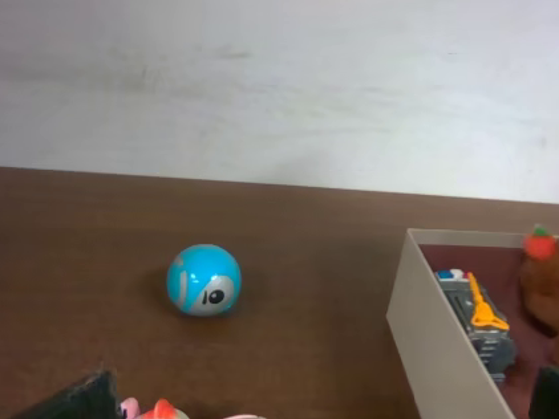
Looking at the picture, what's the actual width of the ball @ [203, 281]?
Approx. 5.8 centimetres.

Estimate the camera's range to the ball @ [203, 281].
Approx. 33.0 centimetres.

